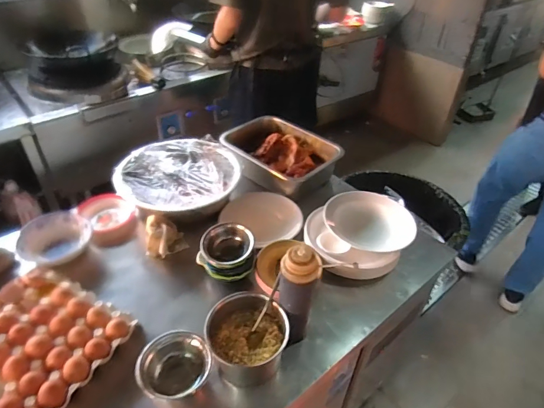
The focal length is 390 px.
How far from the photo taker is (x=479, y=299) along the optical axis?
1.951 m

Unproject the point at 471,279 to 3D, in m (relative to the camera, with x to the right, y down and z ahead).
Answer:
(1.077, 0.407, 2.097)

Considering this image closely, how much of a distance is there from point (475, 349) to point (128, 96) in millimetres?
2018

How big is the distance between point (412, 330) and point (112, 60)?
2.004m

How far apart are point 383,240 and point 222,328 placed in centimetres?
46.4

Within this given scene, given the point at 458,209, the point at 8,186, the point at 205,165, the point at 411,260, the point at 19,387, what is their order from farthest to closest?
the point at 8,186 → the point at 458,209 → the point at 205,165 → the point at 411,260 → the point at 19,387

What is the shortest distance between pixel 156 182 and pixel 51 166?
97.2 centimetres

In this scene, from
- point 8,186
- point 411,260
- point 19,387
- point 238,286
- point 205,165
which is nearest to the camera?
point 19,387

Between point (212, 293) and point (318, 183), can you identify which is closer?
point (212, 293)

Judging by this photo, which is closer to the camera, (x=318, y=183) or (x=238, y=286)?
(x=238, y=286)

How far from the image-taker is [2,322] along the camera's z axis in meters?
0.809

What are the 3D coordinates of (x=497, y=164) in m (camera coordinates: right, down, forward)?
(1.022, -0.180, 1.755)

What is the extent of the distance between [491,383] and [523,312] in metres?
0.464

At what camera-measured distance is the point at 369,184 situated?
1776 millimetres

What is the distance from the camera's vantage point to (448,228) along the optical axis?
168.4 centimetres

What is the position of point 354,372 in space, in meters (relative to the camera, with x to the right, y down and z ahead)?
(0.214, 0.438, 1.008)

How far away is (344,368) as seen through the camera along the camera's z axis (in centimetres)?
93.4

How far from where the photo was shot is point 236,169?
1.169 m

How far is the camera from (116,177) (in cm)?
109.1

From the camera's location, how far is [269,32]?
5.403 ft

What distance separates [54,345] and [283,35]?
142.6 centimetres

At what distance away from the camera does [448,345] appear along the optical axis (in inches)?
70.47

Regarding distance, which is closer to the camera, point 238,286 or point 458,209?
point 238,286
